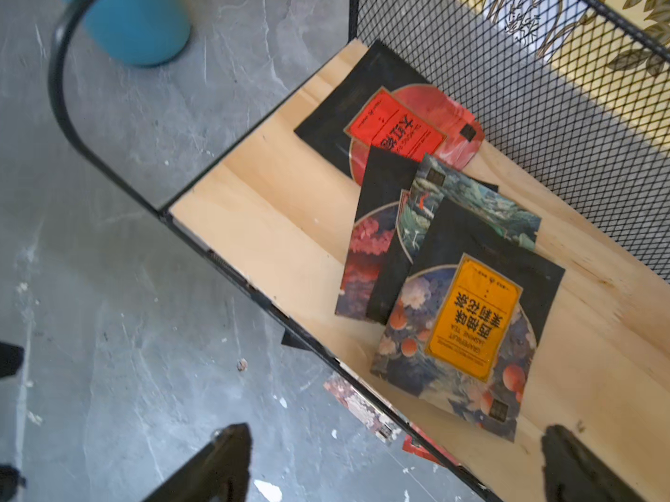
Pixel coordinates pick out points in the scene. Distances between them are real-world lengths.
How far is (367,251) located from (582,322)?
12.5 cm

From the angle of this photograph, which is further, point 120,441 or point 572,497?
point 120,441

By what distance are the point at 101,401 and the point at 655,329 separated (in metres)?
0.42

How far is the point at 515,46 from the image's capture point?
42.3 centimetres

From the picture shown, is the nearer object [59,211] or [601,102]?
[59,211]

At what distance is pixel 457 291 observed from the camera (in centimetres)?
15.3

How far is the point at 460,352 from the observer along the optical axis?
0.488 feet

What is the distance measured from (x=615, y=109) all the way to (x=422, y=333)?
48.0cm

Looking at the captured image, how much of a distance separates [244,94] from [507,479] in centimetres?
41.9

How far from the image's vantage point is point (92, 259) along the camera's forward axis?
35.0 cm

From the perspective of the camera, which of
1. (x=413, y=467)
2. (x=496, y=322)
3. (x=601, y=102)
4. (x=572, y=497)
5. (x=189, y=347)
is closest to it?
(x=572, y=497)

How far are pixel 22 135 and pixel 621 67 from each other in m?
0.70

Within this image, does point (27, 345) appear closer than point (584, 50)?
Yes

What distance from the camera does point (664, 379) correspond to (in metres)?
0.14

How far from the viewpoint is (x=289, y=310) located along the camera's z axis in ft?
0.54

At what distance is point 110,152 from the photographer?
38.1 cm

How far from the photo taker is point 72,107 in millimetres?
397

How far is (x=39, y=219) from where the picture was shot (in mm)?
363

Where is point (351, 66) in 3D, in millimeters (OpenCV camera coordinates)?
(12, -106, 201)

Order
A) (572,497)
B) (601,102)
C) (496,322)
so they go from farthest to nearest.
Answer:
(601,102)
(496,322)
(572,497)

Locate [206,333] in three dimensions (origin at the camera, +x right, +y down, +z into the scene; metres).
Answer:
(-0.118, 0.075, 0.326)

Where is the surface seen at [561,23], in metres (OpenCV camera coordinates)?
(0.304, -0.286, 0.388)

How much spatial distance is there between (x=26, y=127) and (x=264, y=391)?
35.3cm
